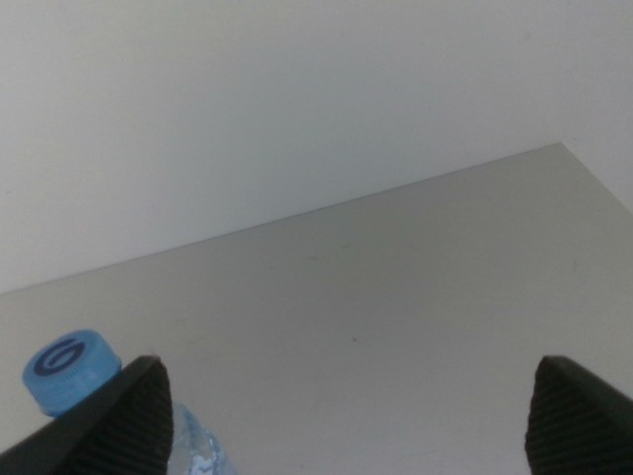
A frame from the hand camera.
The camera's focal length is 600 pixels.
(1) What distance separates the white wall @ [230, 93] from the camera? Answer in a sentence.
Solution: The white wall @ [230, 93] has a depth from the camera of 54.9 centimetres.
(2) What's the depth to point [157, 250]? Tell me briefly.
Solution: By my estimate, point [157, 250] is 63.7 centimetres from the camera.
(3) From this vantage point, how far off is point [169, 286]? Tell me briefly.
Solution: The depth at point [169, 286] is 56.7 centimetres.
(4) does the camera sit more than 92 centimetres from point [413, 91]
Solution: no
